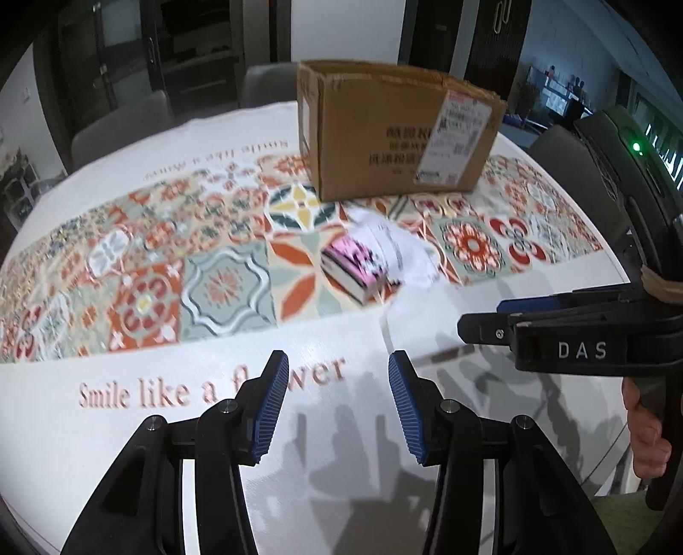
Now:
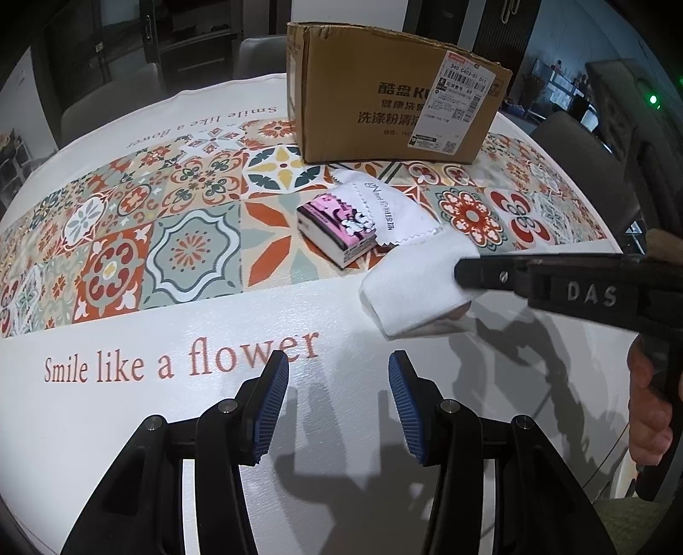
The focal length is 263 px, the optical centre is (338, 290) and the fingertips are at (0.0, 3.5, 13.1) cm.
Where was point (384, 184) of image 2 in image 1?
[394, 224]
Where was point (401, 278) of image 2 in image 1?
[412, 312]
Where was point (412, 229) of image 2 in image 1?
[420, 270]
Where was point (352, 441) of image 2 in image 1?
[374, 455]
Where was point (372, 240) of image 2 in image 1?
[386, 277]
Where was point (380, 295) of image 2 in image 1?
[396, 328]
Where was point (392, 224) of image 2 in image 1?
[402, 263]
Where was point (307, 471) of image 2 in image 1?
[331, 486]
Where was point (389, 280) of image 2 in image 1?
[402, 314]
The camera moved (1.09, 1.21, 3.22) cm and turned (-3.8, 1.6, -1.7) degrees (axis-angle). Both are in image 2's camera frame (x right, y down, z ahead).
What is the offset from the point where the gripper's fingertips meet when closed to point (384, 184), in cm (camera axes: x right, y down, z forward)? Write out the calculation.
In image 1: (394, 224)
Lens distortion: too large to triangulate
Depth ≈ 21.2 cm
Right of the camera ≈ 4.0 cm
Down from the camera ≈ -9.2 cm
Offset = (right, down, depth) - fingertips = (4.0, -9.2, 21.2) - (0.0, 3.5, 13.1) = (4.0, -12.7, 8.1) cm
Would closing now pinch that exact spot? no
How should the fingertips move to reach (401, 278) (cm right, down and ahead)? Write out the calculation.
In image 1: (412, 312)
Lens distortion: too large to triangulate
Depth ≈ 16.5 cm
Right of the camera = (x - centre x) · depth / focal length = (401 - 338) · 16.5 / 263 = 4.0 cm
Down from the camera = (y - centre y) · depth / focal length = (278 - 290) · 16.5 / 263 = -0.8 cm
Offset = (right, down, depth) - fingertips = (4.0, -0.8, 16.5) - (0.0, 3.5, 13.1) = (4.0, -4.3, 3.4) cm
Would closing now pinch that exact spot? no
